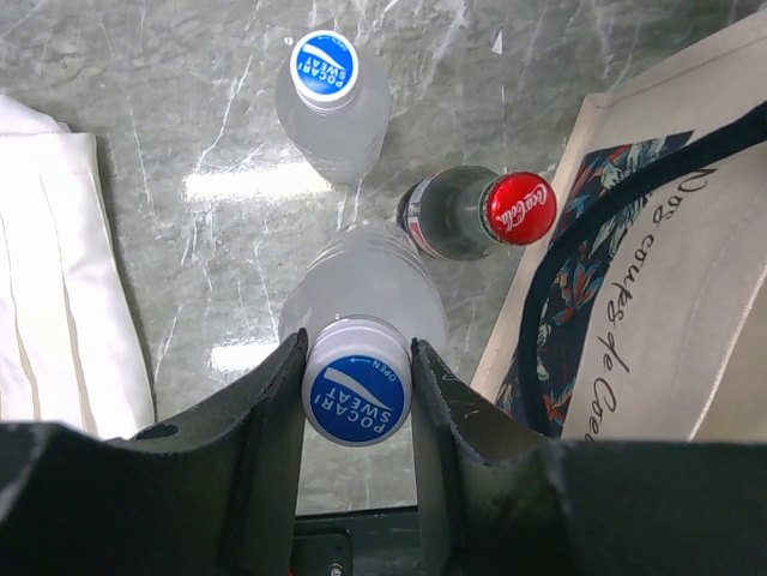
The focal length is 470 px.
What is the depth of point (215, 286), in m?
0.418
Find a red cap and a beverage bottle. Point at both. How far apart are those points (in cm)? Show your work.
Red cap: at (520, 209), depth ≈ 17.3 cm
Beverage bottle: at (331, 93), depth ≈ 20.1 cm
Difference across the image ≈ 9.2 cm
Depth difference = 20.1 − 17.3 = 2.8 cm
Distance = √(difference across the image² + depth difference²) = √(9.2² + 2.8²) = 9.6 cm
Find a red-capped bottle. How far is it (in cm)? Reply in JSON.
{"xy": [464, 210], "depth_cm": 21.2}
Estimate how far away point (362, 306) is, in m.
0.152
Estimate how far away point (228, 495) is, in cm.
6.8
